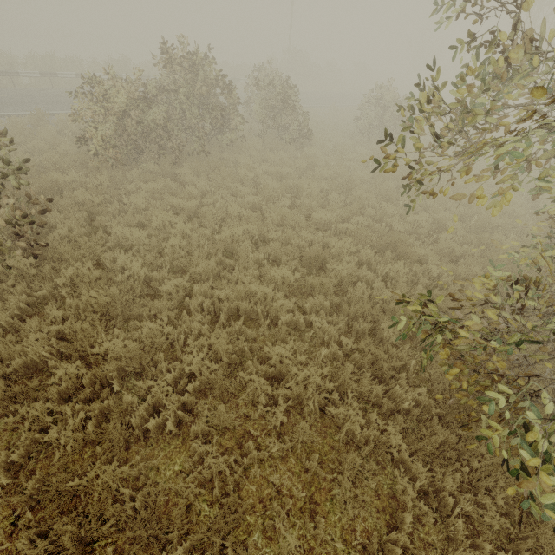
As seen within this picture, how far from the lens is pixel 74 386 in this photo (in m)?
3.95

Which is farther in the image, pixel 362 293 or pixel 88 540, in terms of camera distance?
pixel 362 293

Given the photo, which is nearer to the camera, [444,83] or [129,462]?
[444,83]

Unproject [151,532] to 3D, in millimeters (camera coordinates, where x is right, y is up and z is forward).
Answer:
(-1201, -2422, 2641)

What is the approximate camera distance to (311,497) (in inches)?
129

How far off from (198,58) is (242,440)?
12.5 m

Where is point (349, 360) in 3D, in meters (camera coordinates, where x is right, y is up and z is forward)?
(1.20, -1.37, 4.59)

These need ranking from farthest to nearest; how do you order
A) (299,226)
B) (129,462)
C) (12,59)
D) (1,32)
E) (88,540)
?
1. (1,32)
2. (12,59)
3. (299,226)
4. (129,462)
5. (88,540)

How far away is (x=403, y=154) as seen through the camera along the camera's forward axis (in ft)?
44.1

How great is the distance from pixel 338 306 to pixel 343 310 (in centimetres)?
52

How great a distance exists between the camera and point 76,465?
3008mm

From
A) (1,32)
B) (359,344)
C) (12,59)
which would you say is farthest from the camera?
(1,32)

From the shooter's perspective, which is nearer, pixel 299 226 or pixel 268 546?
pixel 268 546

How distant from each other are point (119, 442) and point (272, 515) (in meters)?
2.01

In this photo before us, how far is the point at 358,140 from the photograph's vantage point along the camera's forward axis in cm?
1455

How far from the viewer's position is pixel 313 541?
299cm

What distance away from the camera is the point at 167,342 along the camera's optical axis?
4309 mm

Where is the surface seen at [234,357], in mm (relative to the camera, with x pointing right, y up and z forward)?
(-682, -1274, 4406)

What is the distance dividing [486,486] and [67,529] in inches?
178

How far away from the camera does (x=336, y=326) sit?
5.21 m

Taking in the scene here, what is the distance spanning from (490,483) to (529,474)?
151 centimetres

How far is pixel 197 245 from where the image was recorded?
6.66 metres
